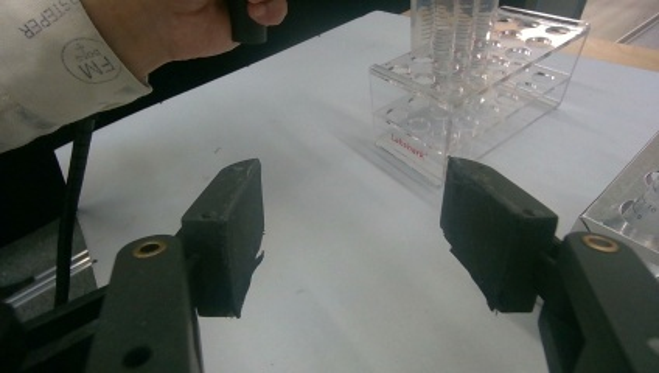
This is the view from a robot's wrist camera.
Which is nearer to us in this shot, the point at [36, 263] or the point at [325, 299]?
The point at [325, 299]
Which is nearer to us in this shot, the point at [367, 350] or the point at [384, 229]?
The point at [367, 350]
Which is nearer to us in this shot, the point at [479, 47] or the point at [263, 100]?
The point at [479, 47]
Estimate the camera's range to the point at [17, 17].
About 6.9 inches
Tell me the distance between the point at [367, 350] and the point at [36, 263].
About 58.4 inches
